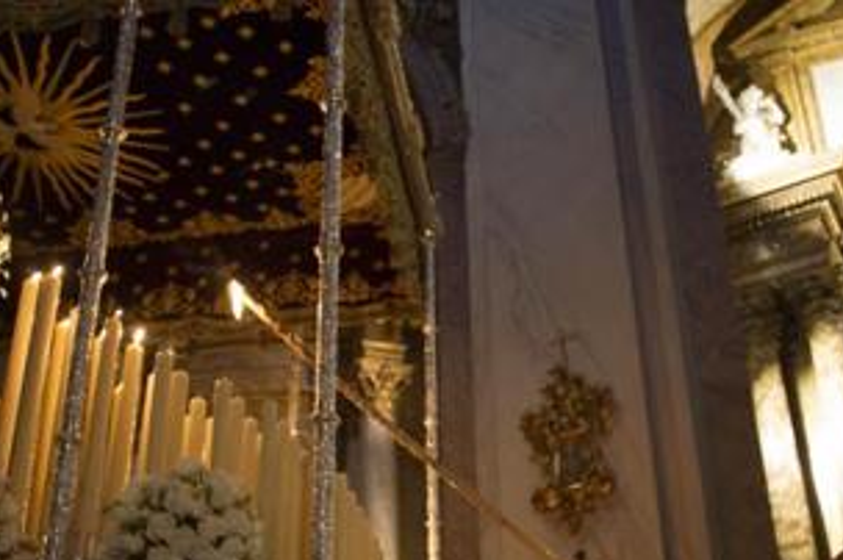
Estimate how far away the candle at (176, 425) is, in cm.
285.5
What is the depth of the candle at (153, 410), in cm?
275.8
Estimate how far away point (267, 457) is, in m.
2.818
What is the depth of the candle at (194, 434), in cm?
313.3
